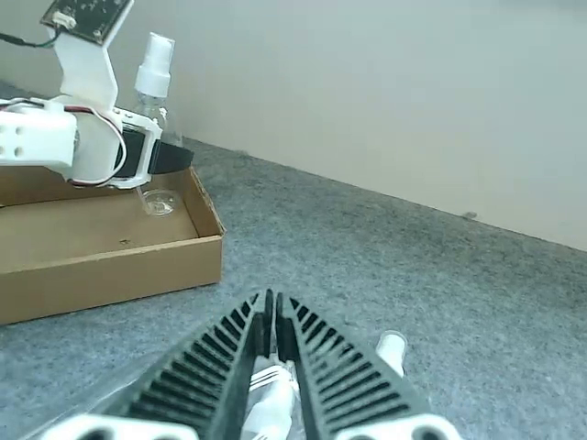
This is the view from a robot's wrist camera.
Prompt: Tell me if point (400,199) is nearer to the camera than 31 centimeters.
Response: Nope

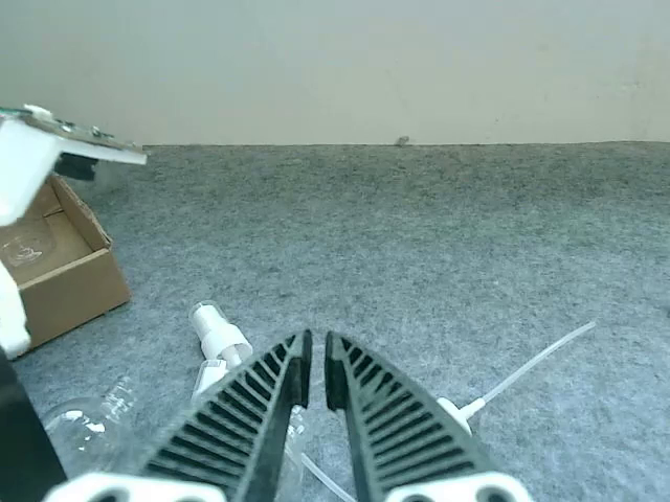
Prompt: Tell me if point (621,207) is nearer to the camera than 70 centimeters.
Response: Yep

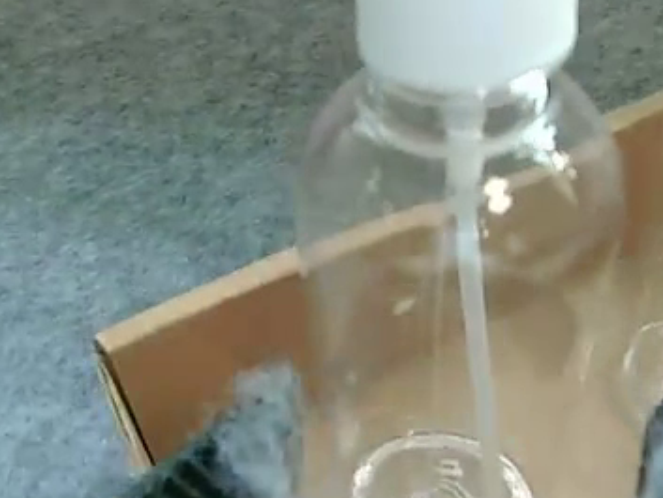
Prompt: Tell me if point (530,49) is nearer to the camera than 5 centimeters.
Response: Nope

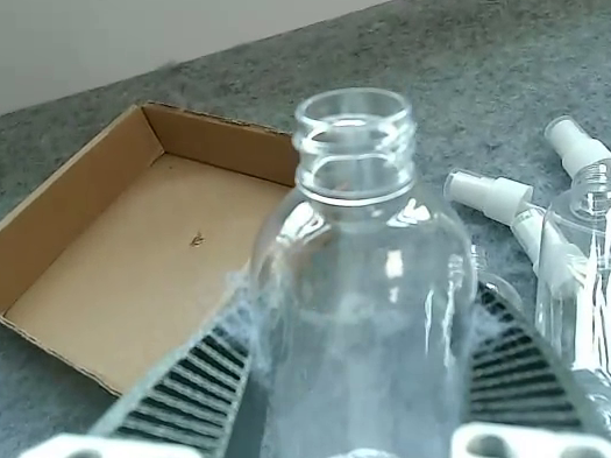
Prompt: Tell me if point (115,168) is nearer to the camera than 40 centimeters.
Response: Yep

